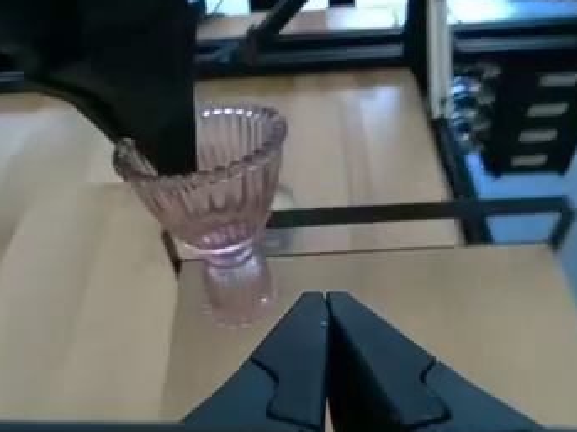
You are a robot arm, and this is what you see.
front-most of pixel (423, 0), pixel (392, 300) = Pixel (392, 300)
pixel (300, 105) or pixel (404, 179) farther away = Pixel (300, 105)
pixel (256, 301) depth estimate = 10.1 inches
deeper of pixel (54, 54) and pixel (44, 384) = Pixel (44, 384)
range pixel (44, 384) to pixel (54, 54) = 11.8 inches
